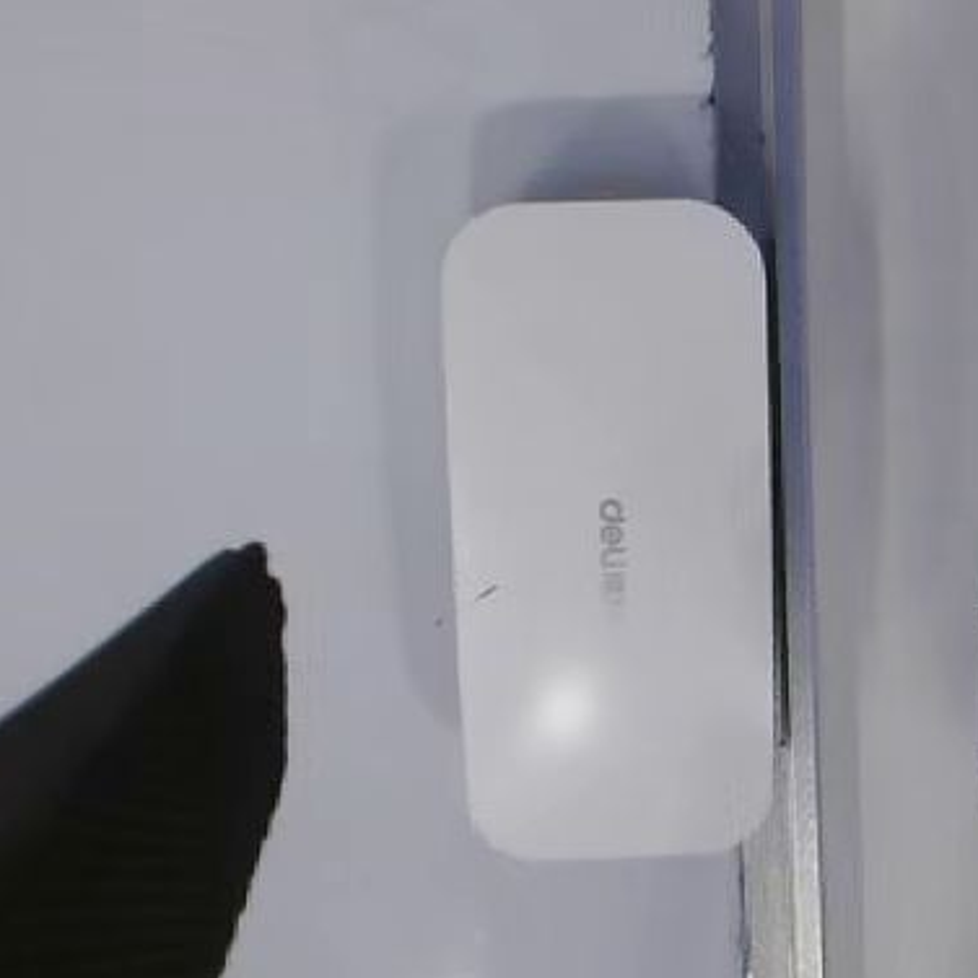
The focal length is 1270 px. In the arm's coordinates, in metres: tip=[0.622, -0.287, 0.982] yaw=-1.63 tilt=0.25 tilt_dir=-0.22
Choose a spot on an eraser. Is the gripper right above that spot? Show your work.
Eraser: at (613, 525)
Spot straight below the gripper: (597, 377)
Gap right in the picture ≈ 0.003 m
Gap up in the picture ≈ -0.029 m
Picture right, in the arm's axes = (cos(yaw), sin(yaw)) = (cos(-1.63), sin(-1.63)) = (-0.059, -0.998)
Picture up, in the arm's axes = (-sin(yaw), cos(yaw)) = (0.998, -0.059)
Move = gap right · picture right + gap up · picture up = 0.003 · (-0.059, -0.998) + (-0.029) · (0.998, -0.059) = (-0.029, -0.001) m
New position = tip + move = (0.622, -0.287) + (-0.029, -0.001) = (0.593, -0.288) m
Distance to move = √((-0.029)² + (-0.001)²) = 0.029 m
Lined up (within 0.02 m)? 0.029 ≥ 0.02, so no
